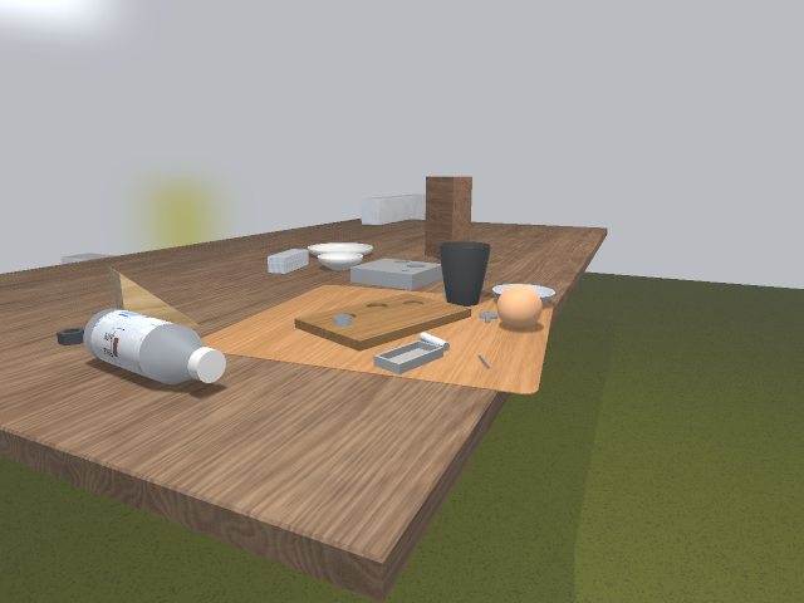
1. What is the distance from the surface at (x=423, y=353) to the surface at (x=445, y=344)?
46 mm
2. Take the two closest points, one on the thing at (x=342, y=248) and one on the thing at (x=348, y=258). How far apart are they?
55 mm
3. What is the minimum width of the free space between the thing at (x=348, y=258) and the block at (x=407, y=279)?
47 mm
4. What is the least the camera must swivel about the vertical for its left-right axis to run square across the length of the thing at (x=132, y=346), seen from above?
57°
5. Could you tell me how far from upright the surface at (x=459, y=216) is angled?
0°
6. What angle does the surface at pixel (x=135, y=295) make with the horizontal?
90°
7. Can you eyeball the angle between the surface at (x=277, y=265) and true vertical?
0°
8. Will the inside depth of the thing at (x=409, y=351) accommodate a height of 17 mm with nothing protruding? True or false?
false
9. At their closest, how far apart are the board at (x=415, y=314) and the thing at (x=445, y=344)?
22 mm
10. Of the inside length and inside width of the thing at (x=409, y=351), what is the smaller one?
30 mm
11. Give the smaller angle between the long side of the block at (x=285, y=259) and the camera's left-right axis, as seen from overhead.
76°
